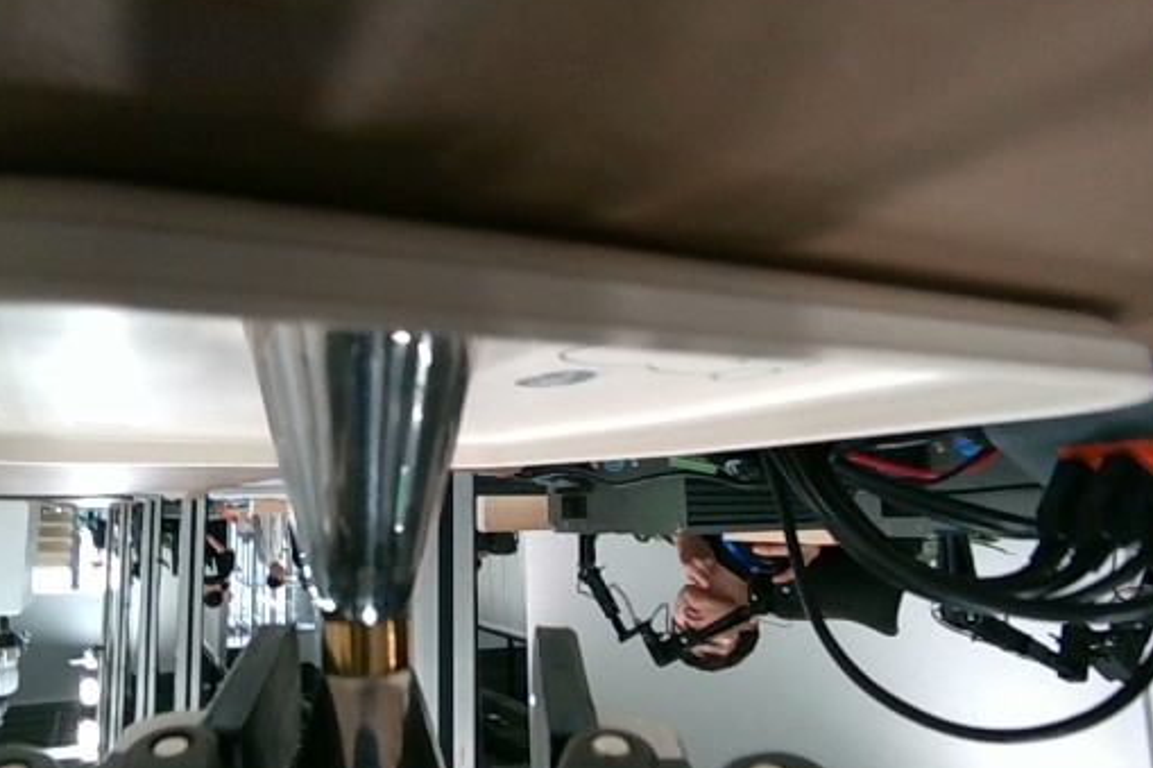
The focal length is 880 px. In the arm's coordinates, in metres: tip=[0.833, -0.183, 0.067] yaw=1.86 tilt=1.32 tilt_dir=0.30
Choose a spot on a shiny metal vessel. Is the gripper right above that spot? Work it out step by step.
Shiny metal vessel: pixel (356, 436)
Going straight down, the gripper lands at: (405, 349)
Error right in the picture ≈ -0.004 m
Error up in the picture ≈ 0.047 m, ignoring height (the point only appears below the landing spot because of the viewpoint)
Picture right, in the arm's axes = (cos(yaw), sin(yaw)) = (cos(1.86), sin(1.86)) = (-0.285, 0.958)
Picture up, in the arm's axes = (-sin(yaw), cos(yaw)) = (-0.958, -0.285)
Move = error right × picture right + error up × picture up = -0.004 × (-0.285, 0.958) + 0.047 × (-0.958, -0.285) = (-0.044, -0.017) m
Goal = tip + move = (0.833, -0.183) + (-0.044, -0.017) = (0.789, -0.200) m
Length of the move = √((-0.044)² + (-0.017)²) = 0.047 m
Lined up (within 0.02 m)? 0.047 ≥ 0.02, so no
